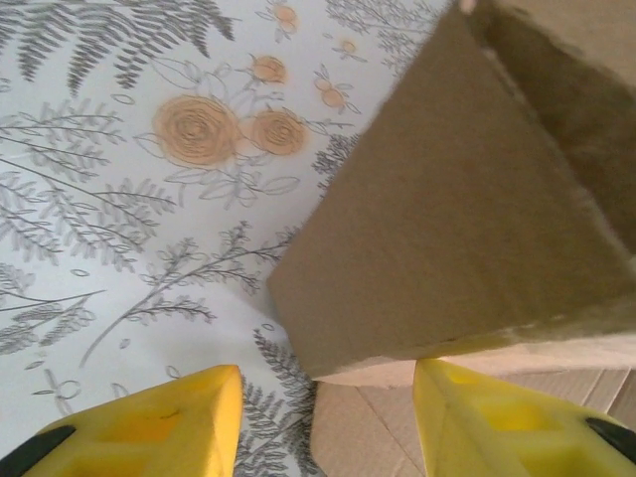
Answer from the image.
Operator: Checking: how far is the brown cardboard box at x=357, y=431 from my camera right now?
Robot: 17.2 cm
